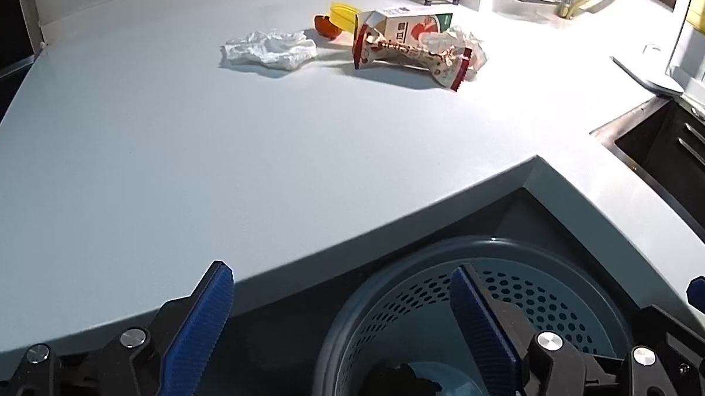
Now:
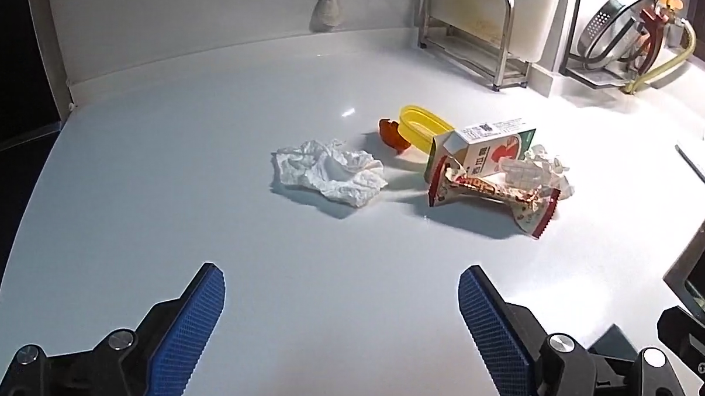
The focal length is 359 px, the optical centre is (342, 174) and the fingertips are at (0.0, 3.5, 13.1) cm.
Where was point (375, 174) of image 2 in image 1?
[307, 48]
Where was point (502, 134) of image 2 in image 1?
[419, 14]
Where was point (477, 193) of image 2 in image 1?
[398, 59]
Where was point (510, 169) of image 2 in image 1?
[428, 41]
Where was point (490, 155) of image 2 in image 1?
[409, 31]
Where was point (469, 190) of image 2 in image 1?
[389, 55]
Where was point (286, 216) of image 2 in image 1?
[230, 81]
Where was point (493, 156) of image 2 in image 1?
[412, 32]
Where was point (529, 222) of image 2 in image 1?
[446, 77]
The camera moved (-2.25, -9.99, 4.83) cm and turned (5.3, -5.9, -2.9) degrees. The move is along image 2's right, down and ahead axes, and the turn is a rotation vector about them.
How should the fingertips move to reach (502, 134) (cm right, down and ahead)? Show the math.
Same point in image 1: (419, 14)
Lens distortion: too large to triangulate
Estimated depth ≈ 31.5 cm
Right of the camera ≈ 15.2 cm
Down from the camera ≈ -3.8 cm
Offset = (right, down, depth) - fingertips = (15.2, -3.8, 31.5) - (0.0, 3.5, 13.1) = (15.2, -7.3, 18.4) cm
Between the fingers? no
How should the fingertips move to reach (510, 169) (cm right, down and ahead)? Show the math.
Same point in image 1: (428, 41)
Lens distortion: too large to triangulate
Estimated depth ≈ 31.2 cm
Right of the camera ≈ 15.9 cm
Down from the camera ≈ -0.5 cm
Offset = (right, down, depth) - fingertips = (15.9, -0.5, 31.2) - (0.0, 3.5, 13.1) = (15.9, -4.0, 18.1) cm
Between the fingers? no
